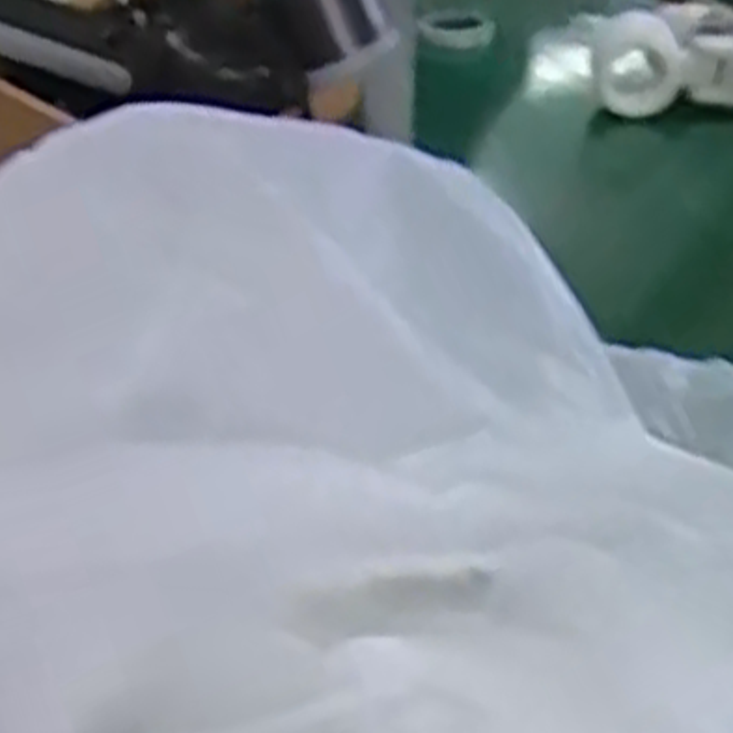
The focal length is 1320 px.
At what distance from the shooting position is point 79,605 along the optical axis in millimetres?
407

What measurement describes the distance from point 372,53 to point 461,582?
0.341m

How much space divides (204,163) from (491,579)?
18.2cm

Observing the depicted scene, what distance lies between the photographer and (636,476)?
0.456 meters

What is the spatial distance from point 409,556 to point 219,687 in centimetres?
8.4

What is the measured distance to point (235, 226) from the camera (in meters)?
0.473

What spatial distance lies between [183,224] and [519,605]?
0.175 meters

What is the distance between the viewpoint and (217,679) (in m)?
0.391

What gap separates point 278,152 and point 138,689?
22.6 centimetres

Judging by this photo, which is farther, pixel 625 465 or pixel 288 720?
pixel 625 465

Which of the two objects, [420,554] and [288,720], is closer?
[288,720]

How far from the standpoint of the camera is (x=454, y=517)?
443 mm

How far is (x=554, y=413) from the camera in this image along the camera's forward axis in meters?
0.472

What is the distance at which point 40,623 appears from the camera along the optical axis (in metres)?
0.397

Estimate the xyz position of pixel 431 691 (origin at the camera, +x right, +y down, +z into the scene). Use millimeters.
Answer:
(20, 100, 399)

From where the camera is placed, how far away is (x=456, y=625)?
42.1cm

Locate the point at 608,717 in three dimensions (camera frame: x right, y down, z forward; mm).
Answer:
(74, 107, 395)

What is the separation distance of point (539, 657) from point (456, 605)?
0.107 feet

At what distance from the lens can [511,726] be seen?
395 millimetres

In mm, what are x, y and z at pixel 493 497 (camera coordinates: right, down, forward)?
(43, 45, 446)
